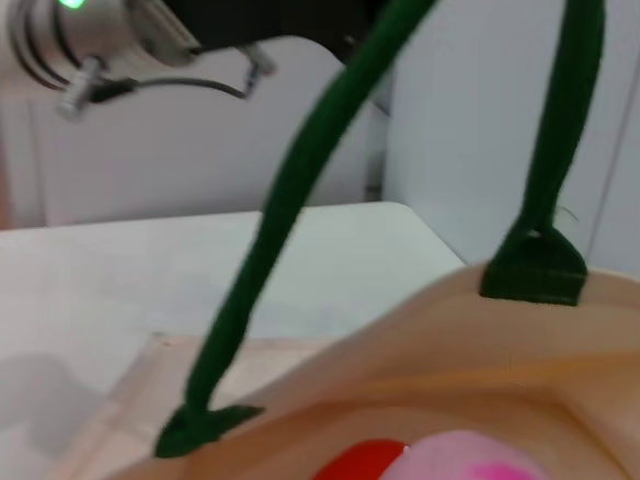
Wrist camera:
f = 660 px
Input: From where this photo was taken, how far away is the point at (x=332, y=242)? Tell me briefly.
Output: About 712mm.
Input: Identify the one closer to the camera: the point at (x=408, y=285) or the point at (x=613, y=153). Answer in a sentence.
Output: The closer one is the point at (x=613, y=153).
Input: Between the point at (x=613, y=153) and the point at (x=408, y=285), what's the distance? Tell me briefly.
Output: Around 226mm, point to point.
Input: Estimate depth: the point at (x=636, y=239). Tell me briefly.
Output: Roughly 453mm.
